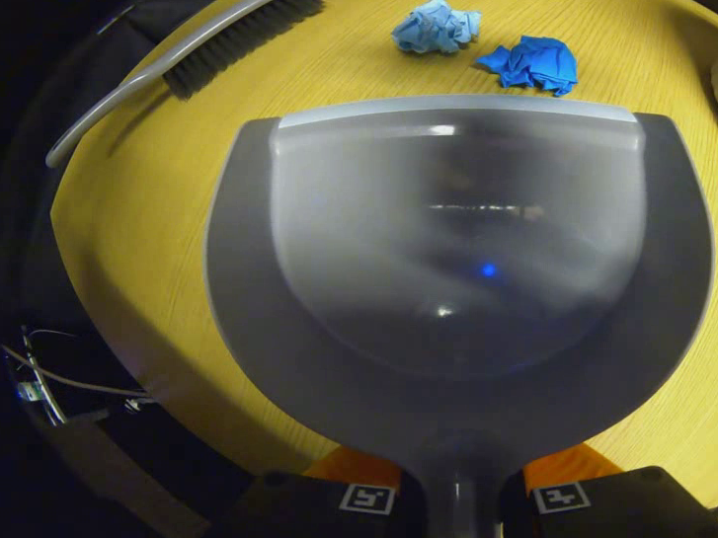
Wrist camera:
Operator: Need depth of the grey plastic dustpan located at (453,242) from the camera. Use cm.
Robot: Close to 13.3 centimeters.
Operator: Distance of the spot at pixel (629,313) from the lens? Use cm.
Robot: Close to 9.8 centimeters.
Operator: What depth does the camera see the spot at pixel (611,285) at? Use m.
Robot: The spot at pixel (611,285) sits about 0.108 meters away.
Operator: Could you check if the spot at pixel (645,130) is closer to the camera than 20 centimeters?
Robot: yes
